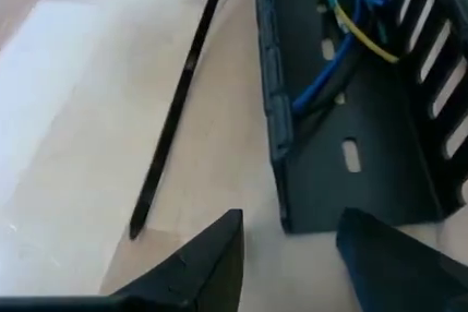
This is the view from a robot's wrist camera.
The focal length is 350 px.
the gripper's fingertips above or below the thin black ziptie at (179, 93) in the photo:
below
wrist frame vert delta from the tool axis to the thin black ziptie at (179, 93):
up by 1.3 inches
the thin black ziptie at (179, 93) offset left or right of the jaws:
left by 1.7 inches
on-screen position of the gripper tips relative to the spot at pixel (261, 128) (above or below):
below
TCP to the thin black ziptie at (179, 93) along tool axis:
1.6 inches
